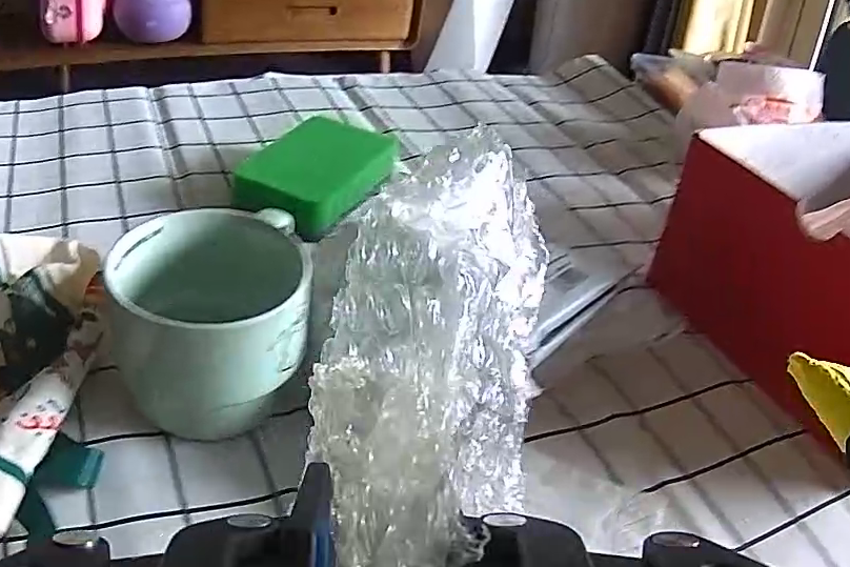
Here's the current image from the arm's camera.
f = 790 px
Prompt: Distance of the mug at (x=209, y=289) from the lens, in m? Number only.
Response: 0.35

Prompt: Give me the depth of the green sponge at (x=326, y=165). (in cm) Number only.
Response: 48

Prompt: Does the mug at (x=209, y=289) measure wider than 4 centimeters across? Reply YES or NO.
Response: YES

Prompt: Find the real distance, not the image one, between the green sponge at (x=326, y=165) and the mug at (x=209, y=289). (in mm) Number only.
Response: 159

